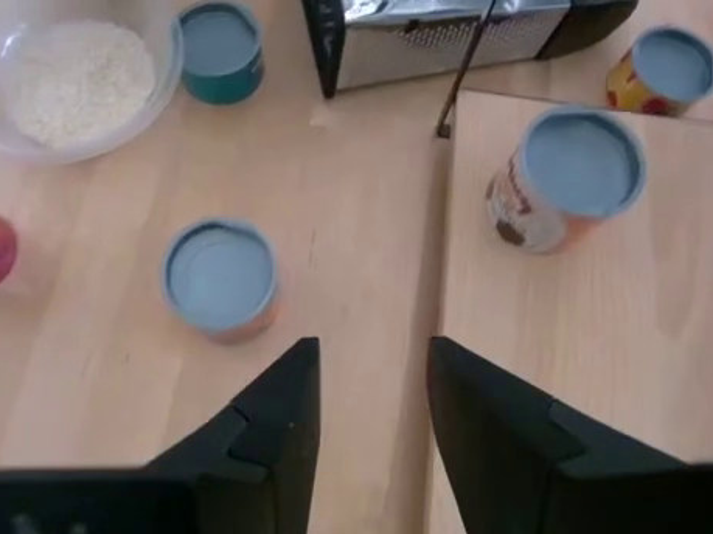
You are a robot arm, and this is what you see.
How do I reposition the tool tip sideways and up or down so it's aimed at the orange can seen at (665,75)? Report lengths in meters. Roughly is fine. Digits only. Positive means right and up.
0.23, 0.07

Q: how far are the fingertips from the teal tin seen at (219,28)? Report lengths in meters. Roughly is fine. Digits only.
0.33

how far ahead of the gripper tips is the orange can seen at (665,75) along its axis
Report lengths in meters. Roughly is fine. Digits only.
0.29

